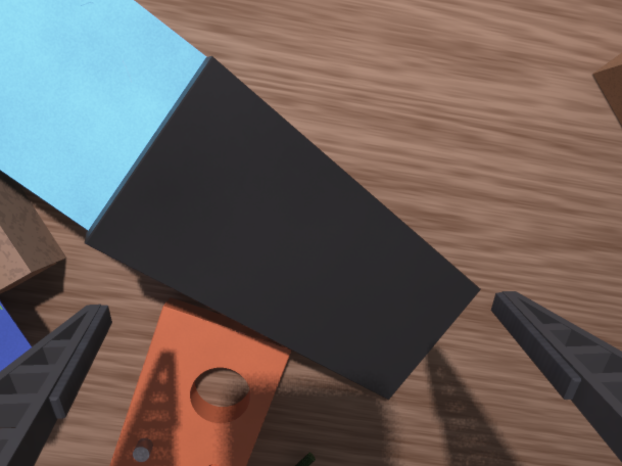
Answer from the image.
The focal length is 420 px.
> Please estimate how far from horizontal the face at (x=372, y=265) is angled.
21°
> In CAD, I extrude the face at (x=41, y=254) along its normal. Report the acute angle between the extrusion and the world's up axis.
90°
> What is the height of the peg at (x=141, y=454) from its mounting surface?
7 millimetres
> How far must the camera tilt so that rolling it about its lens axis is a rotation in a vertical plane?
80°
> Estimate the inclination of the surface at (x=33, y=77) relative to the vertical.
90°
